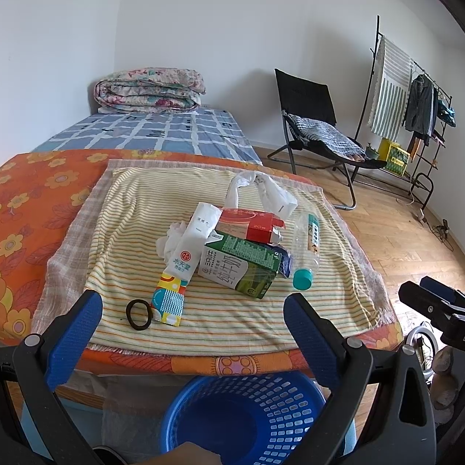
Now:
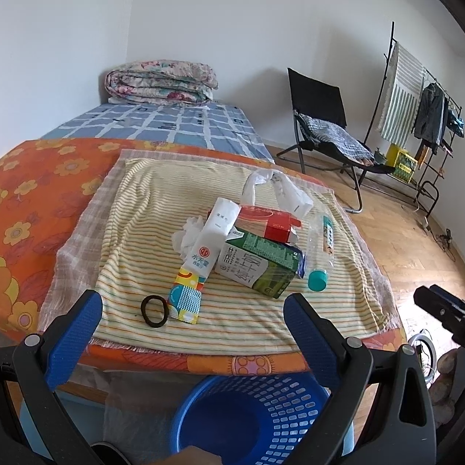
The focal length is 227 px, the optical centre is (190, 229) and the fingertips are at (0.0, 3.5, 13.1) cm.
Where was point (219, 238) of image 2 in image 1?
[199, 241]
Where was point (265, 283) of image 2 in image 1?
[248, 284]
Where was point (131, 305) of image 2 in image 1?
[117, 309]
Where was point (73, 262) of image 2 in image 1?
[63, 270]
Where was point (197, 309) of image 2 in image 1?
[180, 311]
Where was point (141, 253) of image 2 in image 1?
[127, 260]
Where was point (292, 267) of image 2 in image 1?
[273, 267]
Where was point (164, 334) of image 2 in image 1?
[148, 336]
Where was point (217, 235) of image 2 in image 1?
[198, 239]
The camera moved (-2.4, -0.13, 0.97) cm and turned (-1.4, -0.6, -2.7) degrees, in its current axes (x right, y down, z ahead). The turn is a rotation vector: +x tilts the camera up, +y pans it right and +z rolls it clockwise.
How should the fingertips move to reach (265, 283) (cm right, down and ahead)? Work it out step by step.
In image 1: (248, 284)
Lens distortion: too large to triangulate
Depth ≈ 29.4 cm
Right of the camera ≈ 10.3 cm
Down from the camera ≈ 7.4 cm
From the fingertips = (right, down, depth) - fingertips = (10.3, 7.4, 29.4) - (0.0, 3.5, 13.1) = (10.3, 3.9, 16.3) cm
Between the fingers? no
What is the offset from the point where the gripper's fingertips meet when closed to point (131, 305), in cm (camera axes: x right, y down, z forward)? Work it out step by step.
In image 1: (117, 309)
Lens distortion: too large to triangulate
Depth ≈ 27.4 cm
Right of the camera ≈ -7.7 cm
Down from the camera ≈ 9.8 cm
From the fingertips = (right, down, depth) - fingertips = (-7.7, 9.8, 27.4) - (0.0, 3.5, 13.1) = (-7.7, 6.3, 14.3) cm
Between the fingers? no
